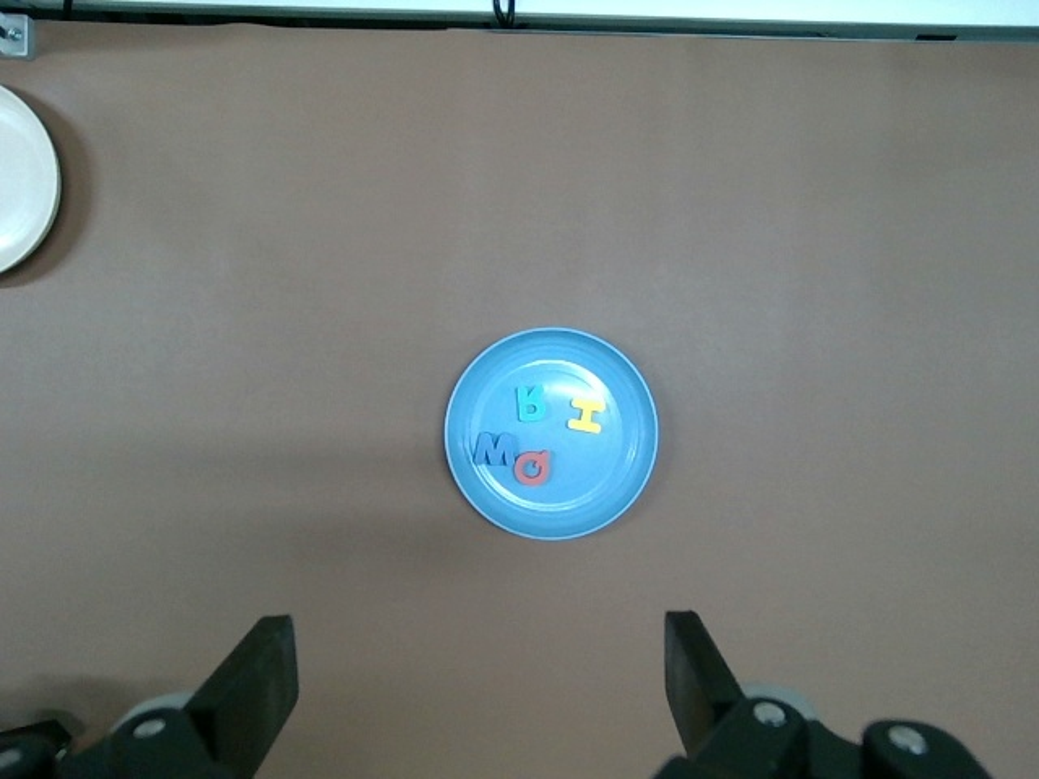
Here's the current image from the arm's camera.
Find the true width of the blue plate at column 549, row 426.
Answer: 0.196 meters
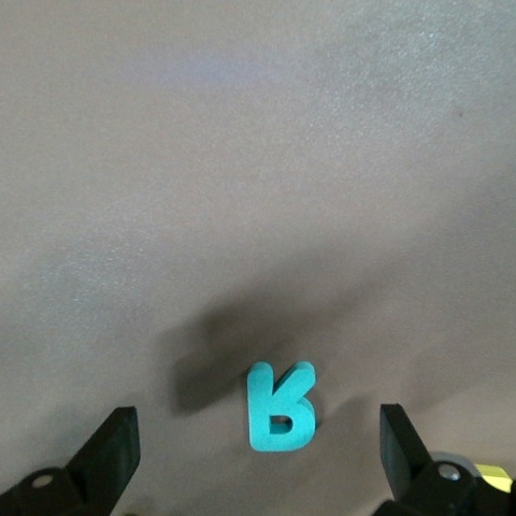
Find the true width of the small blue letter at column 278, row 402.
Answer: 0.025 meters
